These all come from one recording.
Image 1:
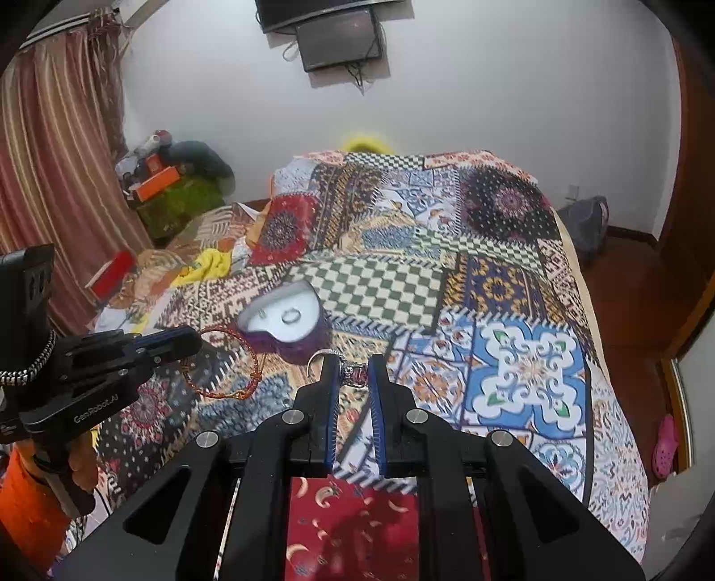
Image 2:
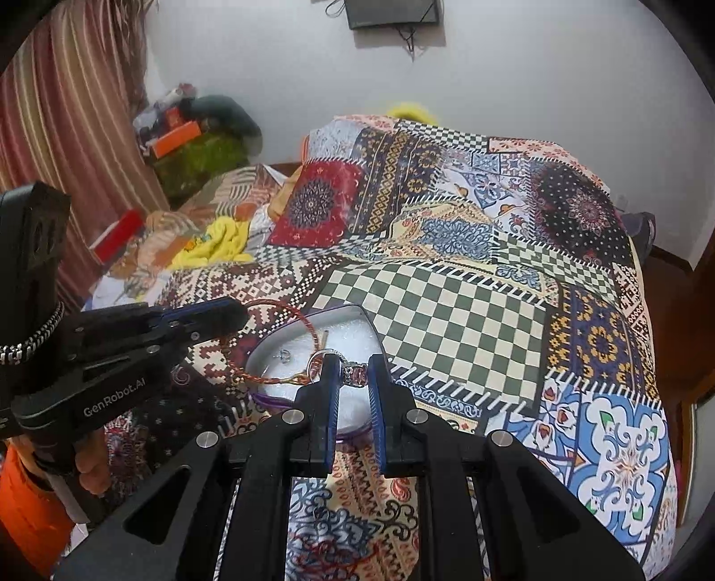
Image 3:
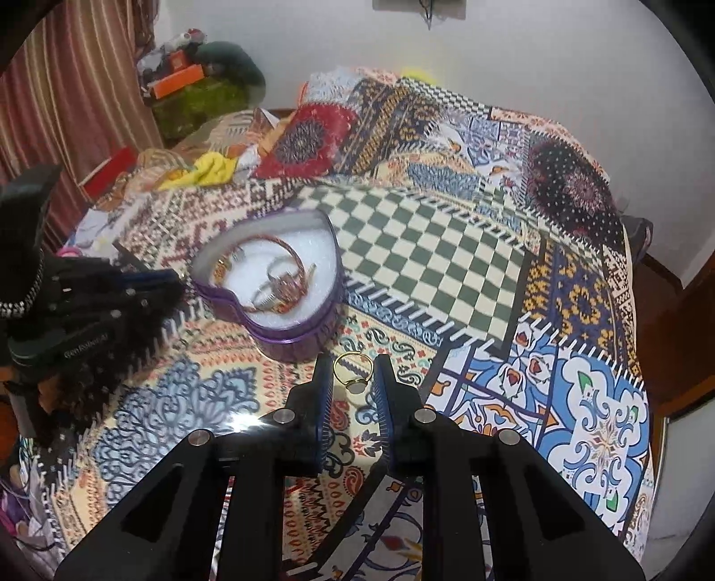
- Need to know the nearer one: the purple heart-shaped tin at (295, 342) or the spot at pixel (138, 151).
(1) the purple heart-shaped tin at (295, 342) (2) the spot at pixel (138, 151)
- 1
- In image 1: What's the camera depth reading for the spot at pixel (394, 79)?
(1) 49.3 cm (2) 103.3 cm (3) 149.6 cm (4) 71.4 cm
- 2
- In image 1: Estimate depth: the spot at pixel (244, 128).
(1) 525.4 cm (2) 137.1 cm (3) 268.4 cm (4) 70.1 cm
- 2
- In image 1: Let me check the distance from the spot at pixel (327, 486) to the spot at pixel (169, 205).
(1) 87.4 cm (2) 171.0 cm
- 2
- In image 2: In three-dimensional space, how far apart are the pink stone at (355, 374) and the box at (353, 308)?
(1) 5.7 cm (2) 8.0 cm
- 2
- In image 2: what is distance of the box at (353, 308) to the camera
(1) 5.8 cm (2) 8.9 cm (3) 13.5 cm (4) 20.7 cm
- 4
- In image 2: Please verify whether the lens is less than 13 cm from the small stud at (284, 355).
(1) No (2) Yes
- 1
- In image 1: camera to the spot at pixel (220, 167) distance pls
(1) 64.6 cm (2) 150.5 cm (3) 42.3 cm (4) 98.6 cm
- 2
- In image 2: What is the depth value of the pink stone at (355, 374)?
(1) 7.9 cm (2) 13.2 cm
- 2
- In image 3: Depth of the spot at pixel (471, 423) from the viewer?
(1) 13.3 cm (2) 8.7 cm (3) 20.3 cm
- 1
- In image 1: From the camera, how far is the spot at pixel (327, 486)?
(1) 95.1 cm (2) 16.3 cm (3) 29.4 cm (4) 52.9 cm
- 2
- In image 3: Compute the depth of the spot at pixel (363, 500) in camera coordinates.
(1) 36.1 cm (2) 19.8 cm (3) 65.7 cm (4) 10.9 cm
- 4
